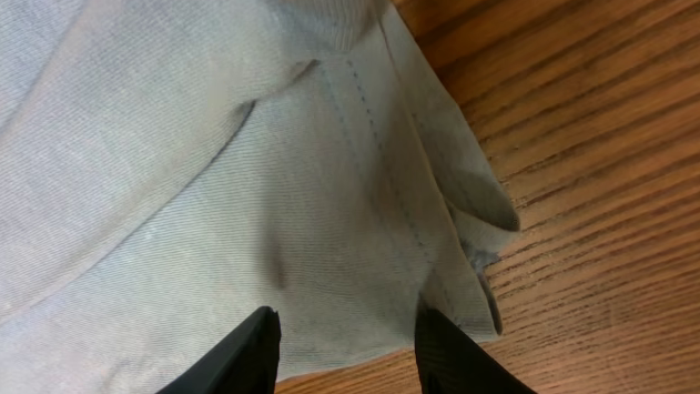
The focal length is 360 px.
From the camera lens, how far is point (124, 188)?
0.323 ft

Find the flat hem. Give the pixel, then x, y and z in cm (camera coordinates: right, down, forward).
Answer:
(439, 208), at (2.3, 0.3, 9.3)

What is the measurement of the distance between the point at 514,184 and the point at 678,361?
0.083m

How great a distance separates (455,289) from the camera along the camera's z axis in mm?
105

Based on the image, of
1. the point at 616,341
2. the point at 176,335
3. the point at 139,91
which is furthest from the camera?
the point at 176,335

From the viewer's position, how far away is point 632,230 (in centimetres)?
9.5

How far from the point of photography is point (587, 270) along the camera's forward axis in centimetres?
10.2

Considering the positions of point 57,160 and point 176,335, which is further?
point 176,335

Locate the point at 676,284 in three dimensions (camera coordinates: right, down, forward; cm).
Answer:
(9.1, 2.5, 10.1)

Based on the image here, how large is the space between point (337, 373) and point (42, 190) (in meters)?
0.113

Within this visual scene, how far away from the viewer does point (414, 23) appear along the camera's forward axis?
80mm

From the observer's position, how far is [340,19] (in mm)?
76

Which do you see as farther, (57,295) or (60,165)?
(57,295)

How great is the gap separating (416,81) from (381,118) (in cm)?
1.1

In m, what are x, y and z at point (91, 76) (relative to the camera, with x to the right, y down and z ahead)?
(-0.063, -0.029, 0.086)

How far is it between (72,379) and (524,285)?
0.619 ft

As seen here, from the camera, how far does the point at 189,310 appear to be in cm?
12.4

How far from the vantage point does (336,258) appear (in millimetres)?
103
